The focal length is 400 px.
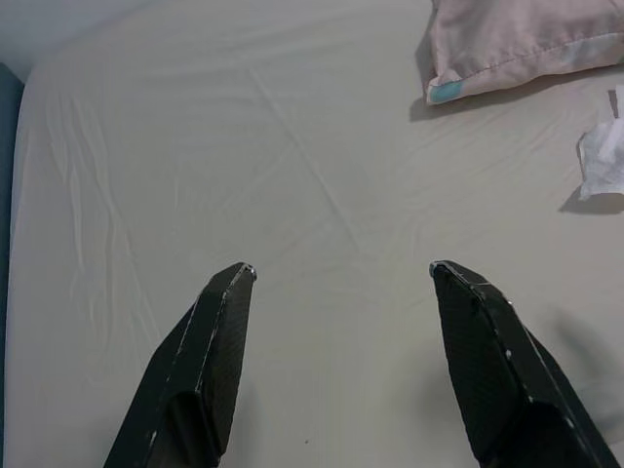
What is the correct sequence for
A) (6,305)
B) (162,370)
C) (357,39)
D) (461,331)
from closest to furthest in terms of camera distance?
(162,370) → (461,331) → (6,305) → (357,39)

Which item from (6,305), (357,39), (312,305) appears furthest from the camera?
(357,39)

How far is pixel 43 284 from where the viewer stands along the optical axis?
1.507 feet

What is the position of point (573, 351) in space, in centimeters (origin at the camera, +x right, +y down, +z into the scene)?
(19.1, 8.9, 30.2)

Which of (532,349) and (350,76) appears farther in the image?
(350,76)

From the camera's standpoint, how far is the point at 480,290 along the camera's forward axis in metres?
0.088

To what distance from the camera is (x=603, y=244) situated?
0.333 metres

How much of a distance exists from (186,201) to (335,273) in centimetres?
20.9

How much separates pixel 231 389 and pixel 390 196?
1.113ft

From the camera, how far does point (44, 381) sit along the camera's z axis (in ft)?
1.300

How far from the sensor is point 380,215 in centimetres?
39.7

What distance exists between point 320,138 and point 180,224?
18.9 centimetres

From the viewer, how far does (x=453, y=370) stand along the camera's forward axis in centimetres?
9.6

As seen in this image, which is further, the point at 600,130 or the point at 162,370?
the point at 600,130

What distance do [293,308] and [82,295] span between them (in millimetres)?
247

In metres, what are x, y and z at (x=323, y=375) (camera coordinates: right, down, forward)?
(0.004, 0.120, 0.337)

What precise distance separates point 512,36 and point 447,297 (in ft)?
1.217

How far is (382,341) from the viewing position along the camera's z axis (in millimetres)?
338

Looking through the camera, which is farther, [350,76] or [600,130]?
[350,76]

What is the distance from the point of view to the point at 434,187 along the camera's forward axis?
39.8 cm

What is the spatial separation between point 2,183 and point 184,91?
0.291 meters

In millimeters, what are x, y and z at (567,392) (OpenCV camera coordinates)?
(42, 27, 67)

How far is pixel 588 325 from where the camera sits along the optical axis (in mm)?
308
